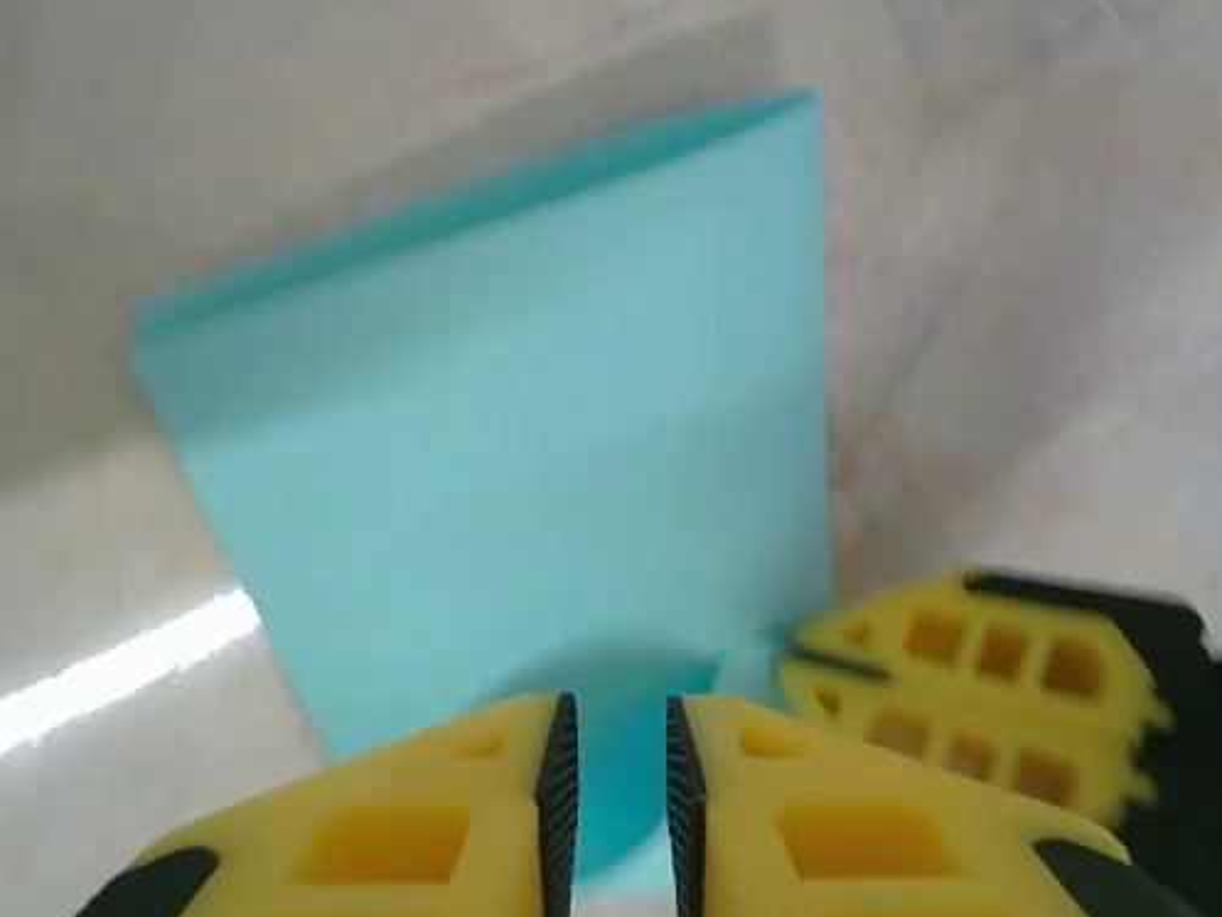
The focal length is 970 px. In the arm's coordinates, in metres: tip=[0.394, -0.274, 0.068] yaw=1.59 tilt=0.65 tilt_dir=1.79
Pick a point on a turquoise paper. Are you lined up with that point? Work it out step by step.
Turquoise paper: at (497, 433)
Spot straight below the gripper: (399, 545)
Gap right in the image ≈ 0.015 m
Gap up in the image ≈ 0.012 m
Image right, in the arm's axes = (cos(yaw), sin(yaw)) = (cos(1.59), sin(1.59)) = (-0.019, 1.000)
Image up, in the arm's axes = (-sin(yaw), cos(yaw)) = (-1.000, -0.019)
Move = gap right · image right + gap up · image up = 0.015 · (-0.019, 1.000) + 0.012 · (-1.000, -0.019) = (-0.012, 0.015) m
New position = tip + move = (0.394, -0.274) + (-0.012, 0.015) = (0.382, -0.259) m
Length of the move = √((-0.012)² + 0.015²) = 0.019 m
Lined up (within 0.02 m)? 0.019 < 0.02, so yes
